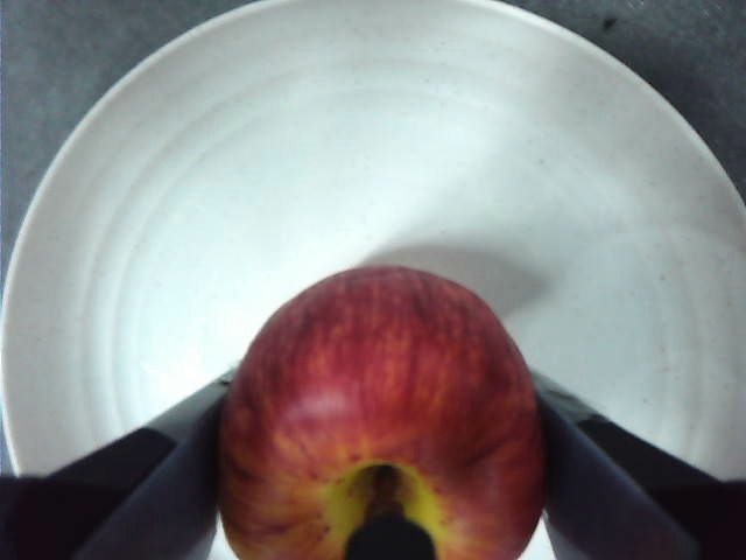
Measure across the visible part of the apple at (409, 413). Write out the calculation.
True size ≈ 5.7 cm
Edges: (223, 413), (537, 413)
Size in pixels = 537 − 223 = 314 px
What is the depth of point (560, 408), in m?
0.106
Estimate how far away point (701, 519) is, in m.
0.068
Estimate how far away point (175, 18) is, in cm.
14.8
